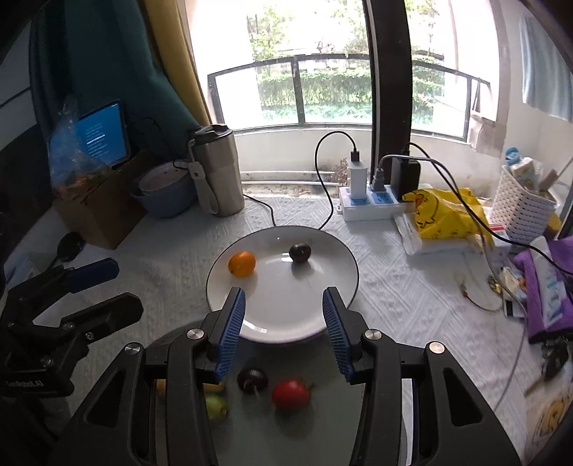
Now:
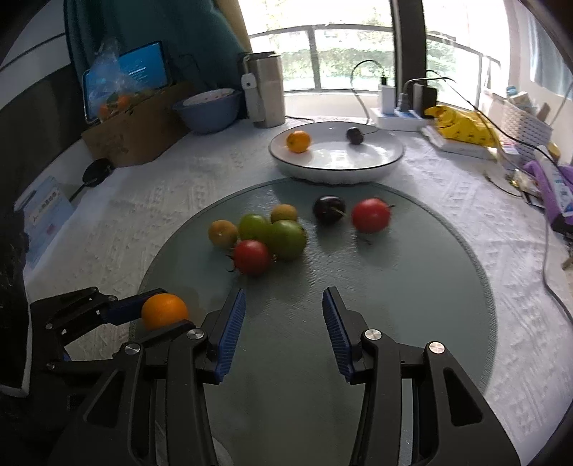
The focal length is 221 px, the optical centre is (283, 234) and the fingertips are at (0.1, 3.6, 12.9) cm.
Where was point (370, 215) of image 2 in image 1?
[288, 397]
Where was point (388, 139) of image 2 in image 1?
[344, 260]
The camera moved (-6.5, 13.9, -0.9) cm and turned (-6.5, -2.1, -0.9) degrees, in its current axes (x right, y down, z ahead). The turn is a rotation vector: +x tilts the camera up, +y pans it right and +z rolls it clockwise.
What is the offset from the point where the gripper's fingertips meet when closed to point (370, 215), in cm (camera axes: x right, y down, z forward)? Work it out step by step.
In image 1: (288, 397)
Lens distortion: too large to triangulate
Depth by eye ~ 16.9 cm
Right of the camera ~ 7.1 cm
Down from the camera ~ -1.6 cm
Offset = (right, down, depth) - fingertips = (7.1, -1.6, 16.9) - (0.1, 3.6, 12.9) = (7.0, -5.2, 4.0) cm
Between the fingers? no
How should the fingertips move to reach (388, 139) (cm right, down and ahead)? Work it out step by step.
In image 1: (344, 260)
Lens distortion: too large to triangulate
Depth by eye ~ 26.9 cm
Right of the camera ~ 15.0 cm
Down from the camera ~ -13.5 cm
Offset = (right, down, depth) - fingertips = (15.0, -13.5, 26.9) - (0.1, 3.6, 12.9) = (14.9, -17.1, 14.0) cm
Between the fingers? no
